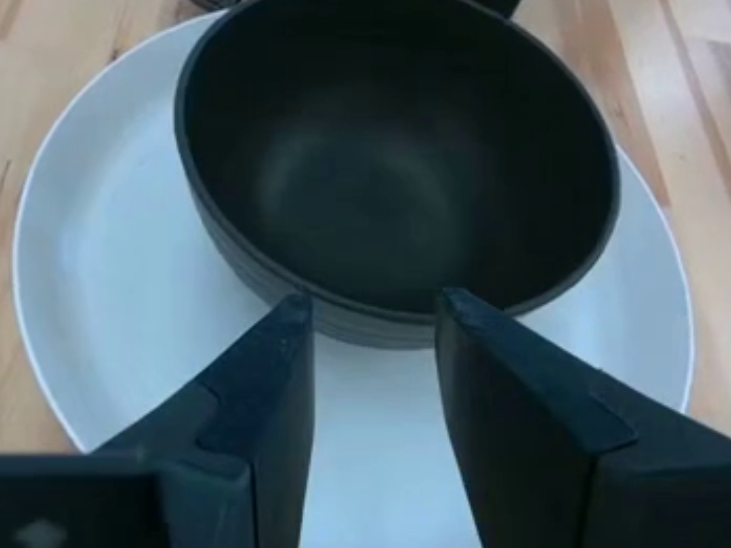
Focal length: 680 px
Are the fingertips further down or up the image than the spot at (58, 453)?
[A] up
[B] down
[A]
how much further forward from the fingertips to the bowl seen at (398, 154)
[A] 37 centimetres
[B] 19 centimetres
[B]
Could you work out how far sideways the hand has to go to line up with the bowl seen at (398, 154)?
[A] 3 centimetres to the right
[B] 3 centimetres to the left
[A]
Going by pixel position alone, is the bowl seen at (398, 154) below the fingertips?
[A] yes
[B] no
[B]
